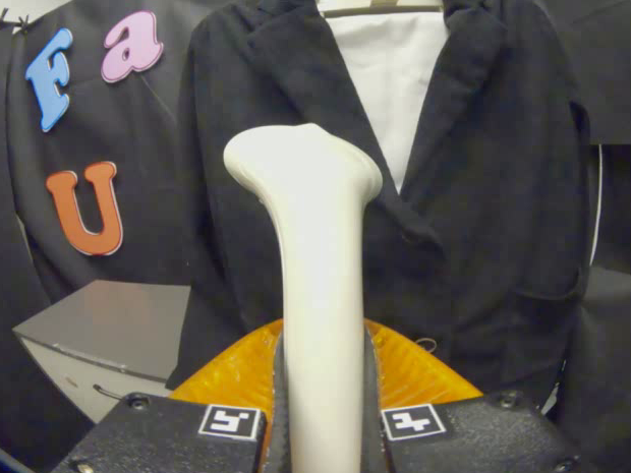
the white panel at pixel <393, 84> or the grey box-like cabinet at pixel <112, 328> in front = the white panel
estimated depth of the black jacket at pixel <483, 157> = 253 millimeters
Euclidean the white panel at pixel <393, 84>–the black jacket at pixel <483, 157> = 110 millimeters
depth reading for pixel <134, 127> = 712 millimeters
